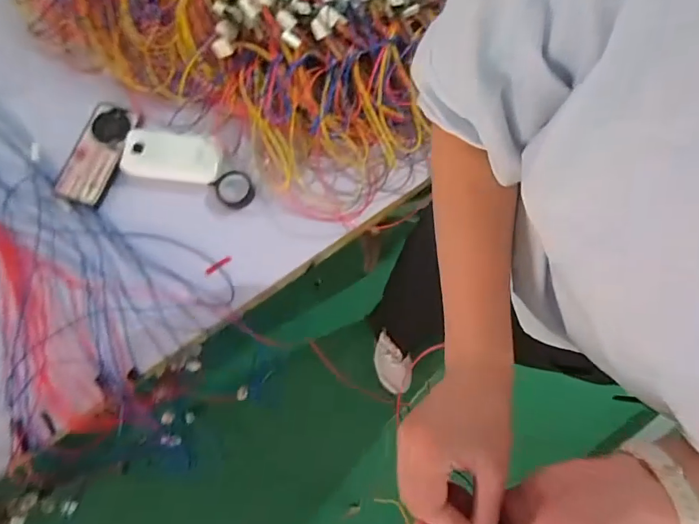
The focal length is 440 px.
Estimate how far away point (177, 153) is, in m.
0.665
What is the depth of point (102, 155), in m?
0.676
